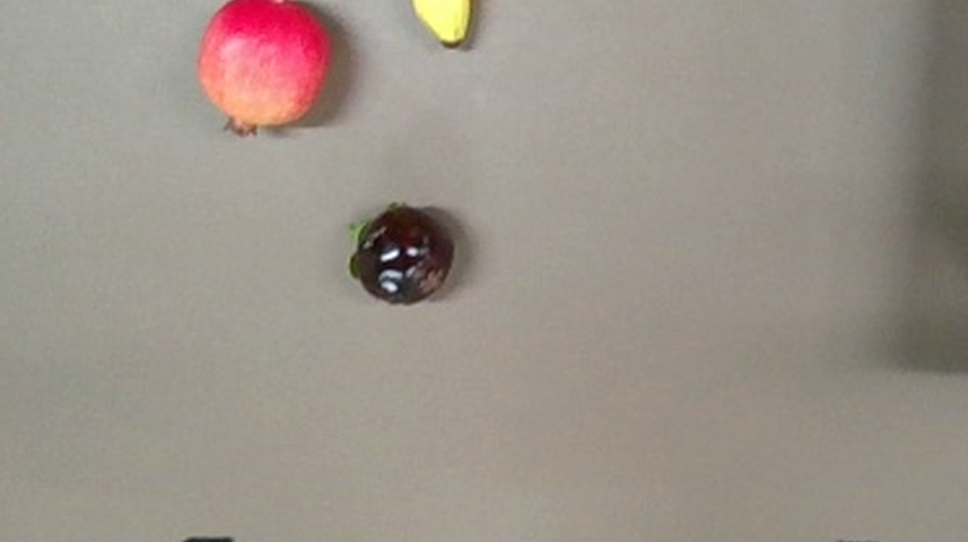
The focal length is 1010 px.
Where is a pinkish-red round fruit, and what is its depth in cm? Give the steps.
Pixel: (263, 55)
Edges: (198, 63), (328, 63)
Apparent size = 328 - 198 = 130 px
Physical size ≈ 7.3 cm
Distance = focal length · physical size / apparent size = 1010 · 7.3 / 130 = 56.7 cm
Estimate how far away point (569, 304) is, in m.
0.650
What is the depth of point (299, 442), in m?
0.679
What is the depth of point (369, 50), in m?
0.637
